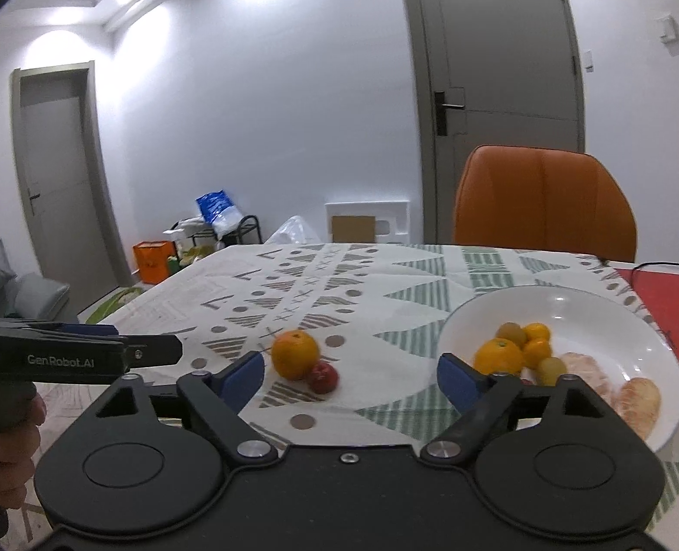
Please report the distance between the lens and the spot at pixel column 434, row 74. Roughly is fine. 52 inches or so.
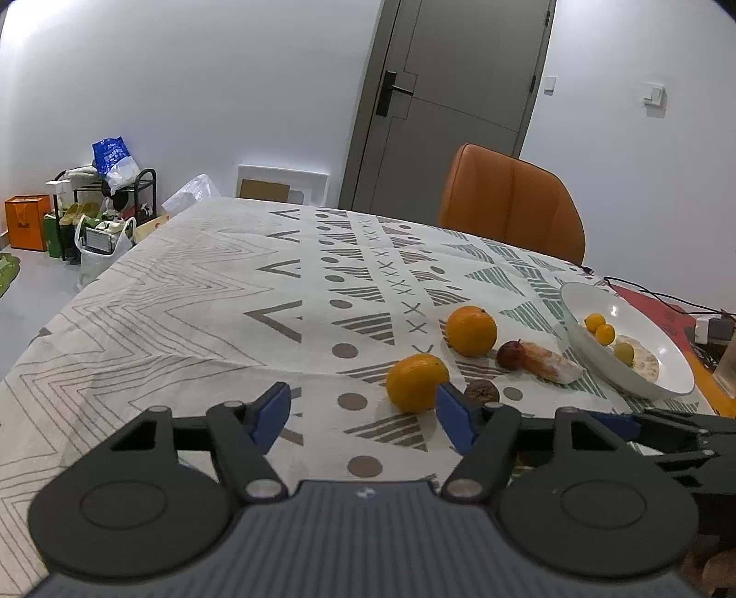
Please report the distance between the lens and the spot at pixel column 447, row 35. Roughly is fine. 49 inches or so.
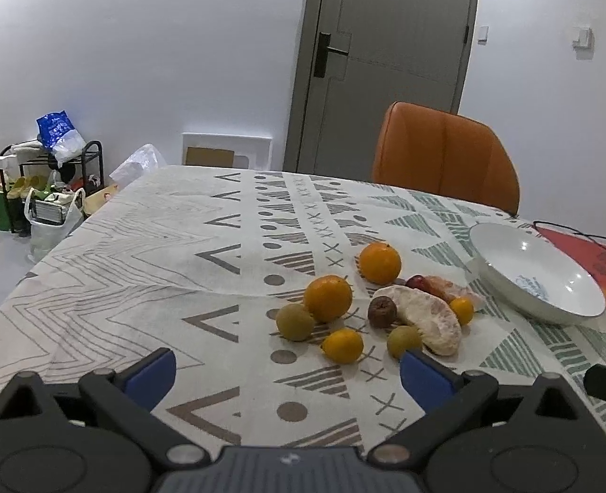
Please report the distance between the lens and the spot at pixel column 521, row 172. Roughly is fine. 48 inches or so.
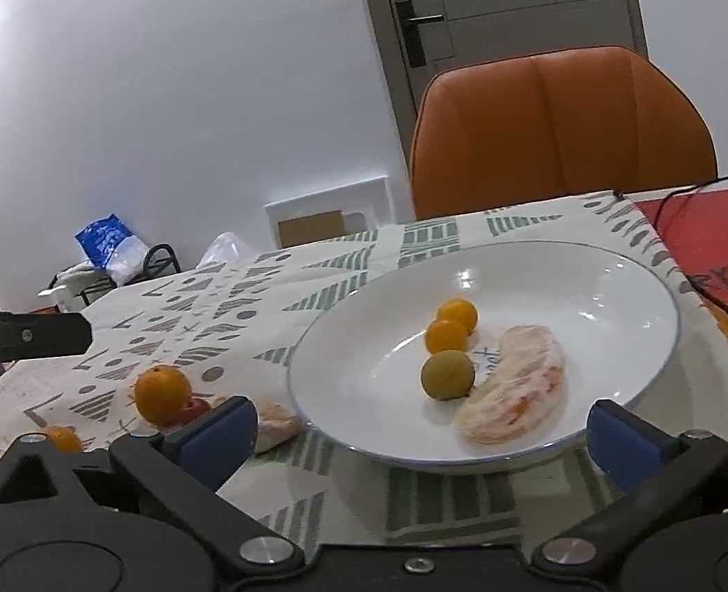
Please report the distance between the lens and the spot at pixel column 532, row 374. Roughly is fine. 9 inches or so.
